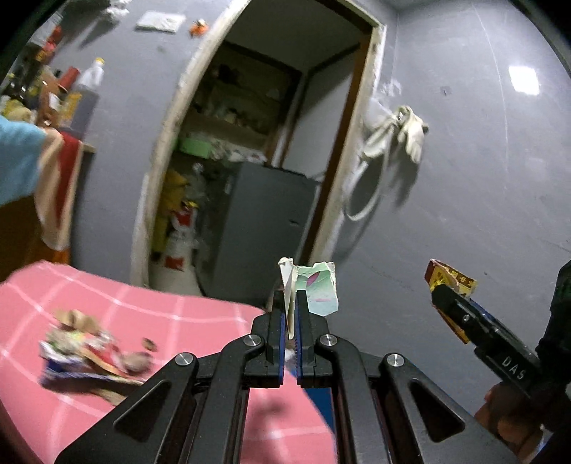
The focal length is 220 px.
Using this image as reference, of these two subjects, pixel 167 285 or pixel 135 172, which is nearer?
pixel 135 172

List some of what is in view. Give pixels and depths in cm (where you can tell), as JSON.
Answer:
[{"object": "bench", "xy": [150, 307], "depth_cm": 29.9}, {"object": "paper scrap", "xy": [314, 289]}]

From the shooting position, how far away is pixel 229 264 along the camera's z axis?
1149 mm

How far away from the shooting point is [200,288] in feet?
4.455

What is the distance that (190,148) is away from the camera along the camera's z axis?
5.069 feet

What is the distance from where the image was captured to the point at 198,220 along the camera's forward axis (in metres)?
1.574

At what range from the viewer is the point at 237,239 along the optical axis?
1129 millimetres

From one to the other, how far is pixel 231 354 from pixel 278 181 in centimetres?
114.7

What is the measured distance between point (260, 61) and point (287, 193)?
64.08 inches

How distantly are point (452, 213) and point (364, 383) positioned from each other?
747 mm

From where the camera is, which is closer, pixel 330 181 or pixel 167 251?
pixel 330 181

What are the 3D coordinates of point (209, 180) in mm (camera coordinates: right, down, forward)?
(-578, -453, 1523)

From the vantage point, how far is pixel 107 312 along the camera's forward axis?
0.233 metres

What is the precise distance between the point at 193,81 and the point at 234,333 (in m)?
0.746

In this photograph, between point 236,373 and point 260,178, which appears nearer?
point 236,373

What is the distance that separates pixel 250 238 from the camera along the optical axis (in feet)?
3.825

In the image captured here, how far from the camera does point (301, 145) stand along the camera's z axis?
163.2cm

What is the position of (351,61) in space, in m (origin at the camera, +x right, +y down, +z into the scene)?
(0.481, -1.338, 1.173)
